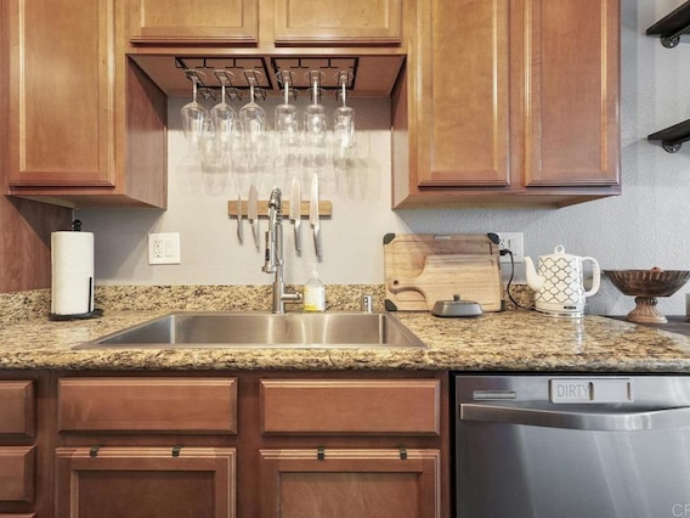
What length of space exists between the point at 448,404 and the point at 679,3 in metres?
1.86

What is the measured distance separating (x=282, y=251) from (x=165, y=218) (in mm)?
505

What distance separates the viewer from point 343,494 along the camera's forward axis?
36.6 inches

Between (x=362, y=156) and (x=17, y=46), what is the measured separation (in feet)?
3.87

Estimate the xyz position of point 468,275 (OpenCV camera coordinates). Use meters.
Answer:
(0.48, 0.06, 1.57)

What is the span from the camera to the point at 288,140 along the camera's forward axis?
5.28ft

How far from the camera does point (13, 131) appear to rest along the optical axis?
125cm

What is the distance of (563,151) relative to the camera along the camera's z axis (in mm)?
1269

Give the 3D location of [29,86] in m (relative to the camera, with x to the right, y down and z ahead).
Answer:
(-0.99, -0.54, 1.25)

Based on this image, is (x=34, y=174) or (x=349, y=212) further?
(x=349, y=212)

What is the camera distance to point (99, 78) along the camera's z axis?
126 centimetres

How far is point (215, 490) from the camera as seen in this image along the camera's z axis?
92cm

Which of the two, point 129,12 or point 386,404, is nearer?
point 386,404

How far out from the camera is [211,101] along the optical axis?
63.6 inches

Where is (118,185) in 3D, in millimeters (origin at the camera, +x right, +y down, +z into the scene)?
(-730, -237, 1286)

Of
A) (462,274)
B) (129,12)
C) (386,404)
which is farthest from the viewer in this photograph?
(462,274)

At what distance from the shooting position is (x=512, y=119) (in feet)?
4.17

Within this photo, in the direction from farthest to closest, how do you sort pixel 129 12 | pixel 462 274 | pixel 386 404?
pixel 462 274 → pixel 129 12 → pixel 386 404

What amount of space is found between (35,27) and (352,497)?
1.64 metres

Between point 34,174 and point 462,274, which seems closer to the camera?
point 34,174

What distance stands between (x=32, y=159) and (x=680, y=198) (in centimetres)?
237

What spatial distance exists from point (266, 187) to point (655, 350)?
1341mm

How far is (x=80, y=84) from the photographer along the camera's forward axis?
1261mm
